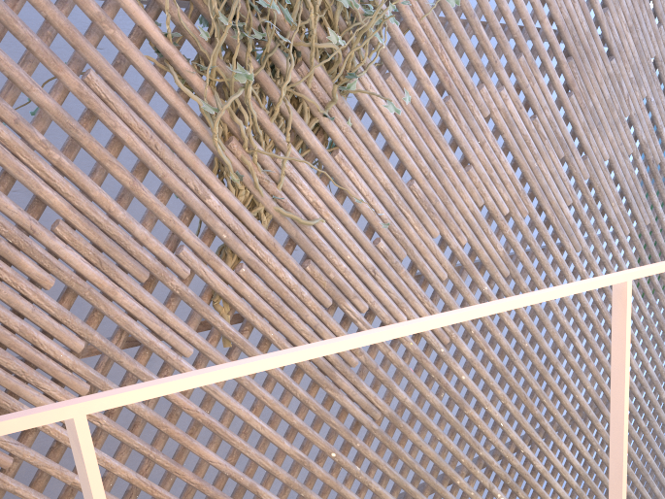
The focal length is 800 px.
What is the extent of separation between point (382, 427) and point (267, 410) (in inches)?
30.9

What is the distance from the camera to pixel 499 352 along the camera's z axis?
126 inches

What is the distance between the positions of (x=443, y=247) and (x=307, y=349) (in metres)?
2.40

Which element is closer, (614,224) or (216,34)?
(216,34)

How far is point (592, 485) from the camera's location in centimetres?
362

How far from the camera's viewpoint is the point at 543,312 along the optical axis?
129 inches

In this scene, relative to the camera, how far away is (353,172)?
101 inches

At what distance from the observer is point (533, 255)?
3343 mm

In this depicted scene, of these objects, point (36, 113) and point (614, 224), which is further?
point (614, 224)

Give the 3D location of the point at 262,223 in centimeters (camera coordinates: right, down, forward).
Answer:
(-19, -6, 235)

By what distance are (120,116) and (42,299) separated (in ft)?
1.52

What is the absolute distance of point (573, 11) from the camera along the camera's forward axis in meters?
3.39

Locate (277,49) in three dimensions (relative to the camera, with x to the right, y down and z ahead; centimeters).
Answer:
(-14, -48, 237)

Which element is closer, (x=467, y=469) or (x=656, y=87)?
(x=467, y=469)

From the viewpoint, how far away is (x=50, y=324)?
1.87 metres

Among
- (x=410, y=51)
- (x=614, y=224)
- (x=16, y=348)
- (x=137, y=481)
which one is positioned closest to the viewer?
(x=16, y=348)

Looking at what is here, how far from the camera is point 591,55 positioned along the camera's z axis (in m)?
3.49

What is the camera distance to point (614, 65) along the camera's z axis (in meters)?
3.63

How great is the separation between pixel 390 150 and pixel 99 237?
110 cm

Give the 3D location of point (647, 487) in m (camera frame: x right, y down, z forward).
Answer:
(1.73, 1.24, 4.18)

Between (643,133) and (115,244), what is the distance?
8.69 feet

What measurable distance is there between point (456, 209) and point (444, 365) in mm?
1996

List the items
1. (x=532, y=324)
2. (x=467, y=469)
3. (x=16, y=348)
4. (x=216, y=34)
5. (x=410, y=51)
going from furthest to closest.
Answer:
(x=532, y=324) → (x=467, y=469) → (x=410, y=51) → (x=216, y=34) → (x=16, y=348)
